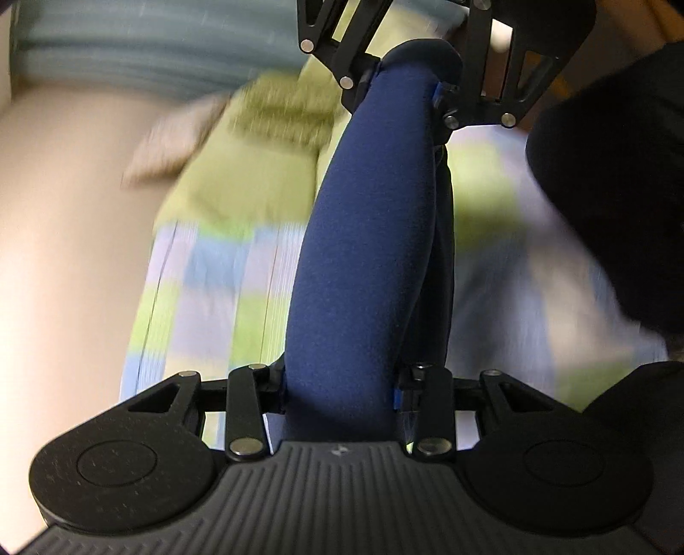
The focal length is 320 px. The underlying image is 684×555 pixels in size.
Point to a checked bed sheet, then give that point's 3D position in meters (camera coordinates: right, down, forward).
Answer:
[205,273], at (-0.350, -0.002, 0.770)

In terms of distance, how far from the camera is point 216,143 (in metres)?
1.016

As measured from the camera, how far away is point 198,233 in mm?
808

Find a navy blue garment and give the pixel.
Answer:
(368,240)

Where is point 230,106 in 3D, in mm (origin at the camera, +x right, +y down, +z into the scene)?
(-482, -720, 1178)

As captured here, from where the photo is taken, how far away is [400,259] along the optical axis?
4.04 inches

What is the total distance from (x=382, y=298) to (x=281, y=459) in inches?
2.37

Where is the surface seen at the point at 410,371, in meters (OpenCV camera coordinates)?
(0.024, 0.034, 0.107)

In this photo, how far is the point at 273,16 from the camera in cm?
109.7

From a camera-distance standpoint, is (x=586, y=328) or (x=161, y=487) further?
(x=586, y=328)

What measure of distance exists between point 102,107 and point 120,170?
0.542m

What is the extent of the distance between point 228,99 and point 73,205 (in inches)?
32.81

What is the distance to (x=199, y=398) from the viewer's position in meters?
0.086

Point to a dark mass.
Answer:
[611, 192]

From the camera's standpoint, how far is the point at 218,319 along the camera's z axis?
73.1cm

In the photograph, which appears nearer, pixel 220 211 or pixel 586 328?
pixel 586 328

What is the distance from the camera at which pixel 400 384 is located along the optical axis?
0.341 ft

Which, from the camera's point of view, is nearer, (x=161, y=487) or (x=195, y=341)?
(x=161, y=487)

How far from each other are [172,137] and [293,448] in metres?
1.354

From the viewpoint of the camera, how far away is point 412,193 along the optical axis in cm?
10.5
